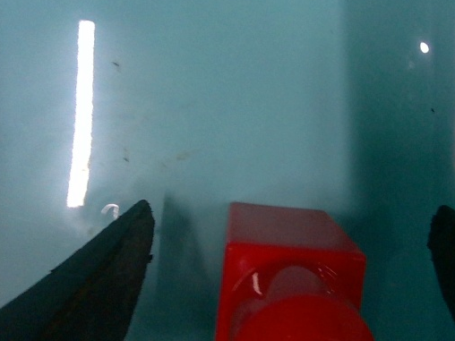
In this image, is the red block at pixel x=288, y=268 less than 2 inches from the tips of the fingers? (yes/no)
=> yes
